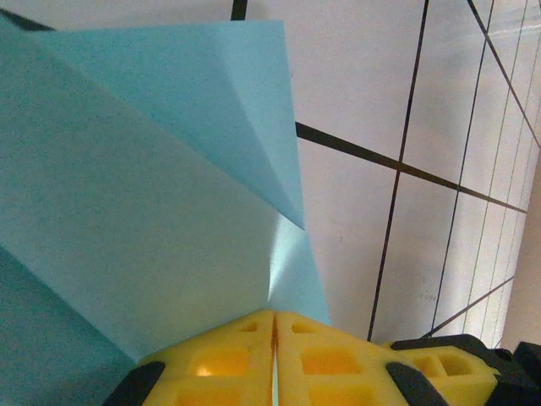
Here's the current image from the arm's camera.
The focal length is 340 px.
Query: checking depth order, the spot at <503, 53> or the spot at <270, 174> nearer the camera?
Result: The spot at <270, 174>.
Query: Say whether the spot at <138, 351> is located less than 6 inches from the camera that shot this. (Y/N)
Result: Y.
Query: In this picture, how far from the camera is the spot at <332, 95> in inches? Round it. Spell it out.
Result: Four inches.
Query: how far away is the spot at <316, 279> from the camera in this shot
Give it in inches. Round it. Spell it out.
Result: Four inches.
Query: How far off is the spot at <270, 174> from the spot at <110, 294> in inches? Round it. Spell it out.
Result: Two inches.
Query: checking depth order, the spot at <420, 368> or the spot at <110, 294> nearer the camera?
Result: The spot at <110, 294>.
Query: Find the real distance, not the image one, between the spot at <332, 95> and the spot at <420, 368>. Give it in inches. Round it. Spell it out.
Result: Five inches.
